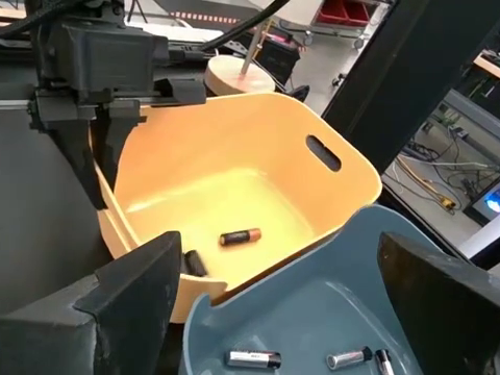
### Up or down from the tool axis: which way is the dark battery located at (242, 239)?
Down.

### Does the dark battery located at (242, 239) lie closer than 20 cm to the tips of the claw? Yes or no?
No.

